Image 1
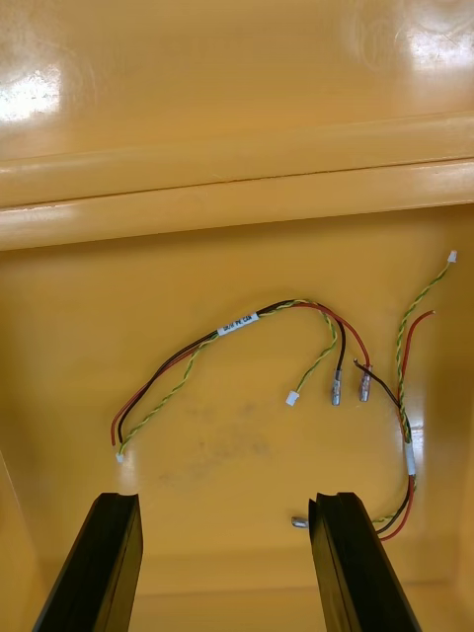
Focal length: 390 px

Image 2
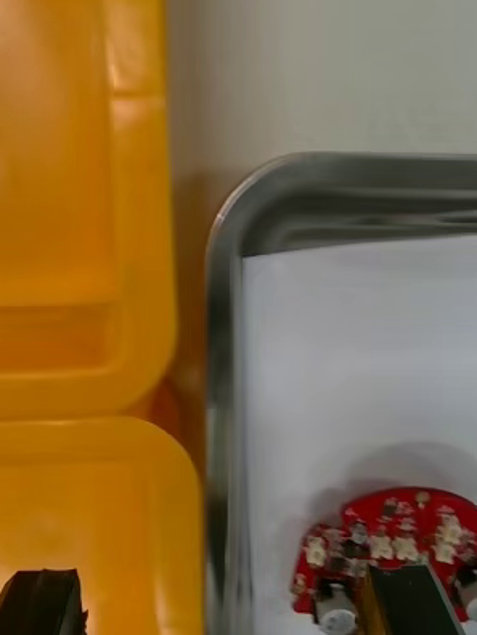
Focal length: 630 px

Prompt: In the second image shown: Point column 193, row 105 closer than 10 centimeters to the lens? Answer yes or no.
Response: no

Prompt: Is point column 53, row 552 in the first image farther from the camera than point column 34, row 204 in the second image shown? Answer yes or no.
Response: yes

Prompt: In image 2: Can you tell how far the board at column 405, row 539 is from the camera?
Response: approximately 27.3 centimeters

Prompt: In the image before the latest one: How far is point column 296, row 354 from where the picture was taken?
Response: approximately 22.6 centimeters

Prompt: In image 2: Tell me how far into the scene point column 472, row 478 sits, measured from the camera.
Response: approximately 28.3 centimeters

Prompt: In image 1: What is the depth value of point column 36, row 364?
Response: approximately 23.0 centimeters

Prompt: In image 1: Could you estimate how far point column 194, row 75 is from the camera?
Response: approximately 18.2 centimeters

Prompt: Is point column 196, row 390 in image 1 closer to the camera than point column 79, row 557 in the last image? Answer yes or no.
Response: yes

